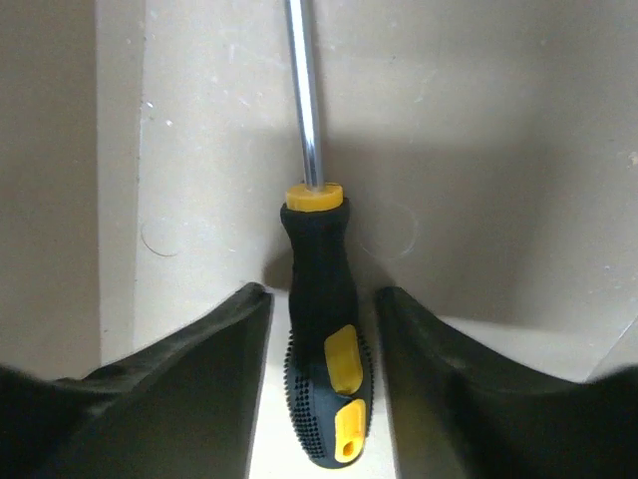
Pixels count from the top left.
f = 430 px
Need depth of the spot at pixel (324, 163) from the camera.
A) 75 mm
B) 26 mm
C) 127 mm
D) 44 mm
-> C
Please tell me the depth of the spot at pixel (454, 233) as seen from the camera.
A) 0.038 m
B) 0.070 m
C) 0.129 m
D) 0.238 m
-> C
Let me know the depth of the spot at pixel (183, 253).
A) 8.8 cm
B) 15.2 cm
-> B
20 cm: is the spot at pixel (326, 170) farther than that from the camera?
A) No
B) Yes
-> A
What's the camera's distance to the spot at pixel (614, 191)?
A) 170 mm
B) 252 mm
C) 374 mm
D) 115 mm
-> D
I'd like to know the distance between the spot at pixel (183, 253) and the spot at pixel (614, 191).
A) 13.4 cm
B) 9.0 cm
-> A
